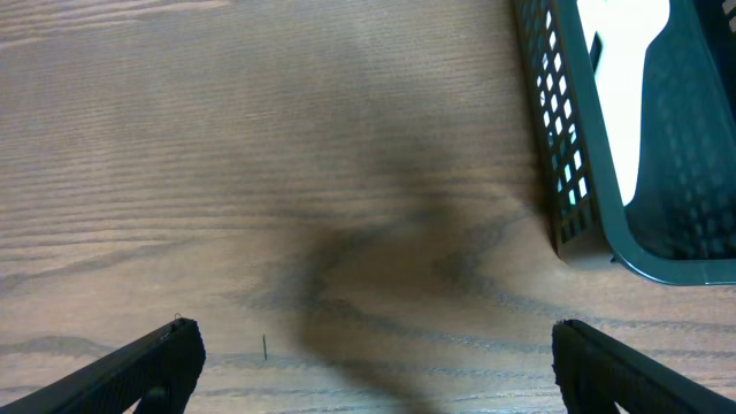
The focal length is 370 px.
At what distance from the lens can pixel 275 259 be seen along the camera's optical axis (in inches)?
8.57

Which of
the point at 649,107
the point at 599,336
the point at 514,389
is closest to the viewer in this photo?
the point at 599,336

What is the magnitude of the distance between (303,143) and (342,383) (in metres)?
0.142

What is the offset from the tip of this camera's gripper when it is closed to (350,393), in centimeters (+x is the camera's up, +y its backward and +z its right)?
(-6.2, -9.7, -1.0)

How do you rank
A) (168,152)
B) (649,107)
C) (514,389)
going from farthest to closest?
(168,152)
(649,107)
(514,389)

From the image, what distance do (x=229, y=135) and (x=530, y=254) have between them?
0.199 meters

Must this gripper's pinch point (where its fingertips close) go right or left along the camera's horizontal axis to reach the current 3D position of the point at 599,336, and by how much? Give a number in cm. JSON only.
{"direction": "right", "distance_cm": 4.9}

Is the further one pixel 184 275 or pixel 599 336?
pixel 184 275

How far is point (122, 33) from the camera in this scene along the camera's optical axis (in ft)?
0.937

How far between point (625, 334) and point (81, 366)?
11.71 inches

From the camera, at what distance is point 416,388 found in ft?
0.620

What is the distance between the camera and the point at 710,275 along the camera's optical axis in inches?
5.12

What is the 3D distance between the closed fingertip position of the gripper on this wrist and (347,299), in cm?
11.3

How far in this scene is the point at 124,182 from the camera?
0.246 metres

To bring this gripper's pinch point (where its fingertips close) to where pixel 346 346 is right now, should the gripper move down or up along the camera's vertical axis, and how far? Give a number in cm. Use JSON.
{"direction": "down", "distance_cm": 4.0}

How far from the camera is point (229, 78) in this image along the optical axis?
26.0cm

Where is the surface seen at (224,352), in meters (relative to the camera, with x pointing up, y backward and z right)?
(-0.080, -0.206, -0.081)

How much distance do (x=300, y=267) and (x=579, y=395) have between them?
15.8 centimetres

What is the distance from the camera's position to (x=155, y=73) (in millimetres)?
270

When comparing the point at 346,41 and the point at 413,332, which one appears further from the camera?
the point at 346,41

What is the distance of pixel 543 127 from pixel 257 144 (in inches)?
6.81

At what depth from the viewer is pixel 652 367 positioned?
6.5 cm

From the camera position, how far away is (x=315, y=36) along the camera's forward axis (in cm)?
26.1

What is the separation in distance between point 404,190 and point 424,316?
7.2cm

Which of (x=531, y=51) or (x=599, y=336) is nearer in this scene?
(x=599, y=336)

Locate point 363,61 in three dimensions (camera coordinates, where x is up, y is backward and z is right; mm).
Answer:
(98, -250, -5)

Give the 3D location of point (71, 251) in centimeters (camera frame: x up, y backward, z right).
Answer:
(-2.8, -23.6, -19.2)
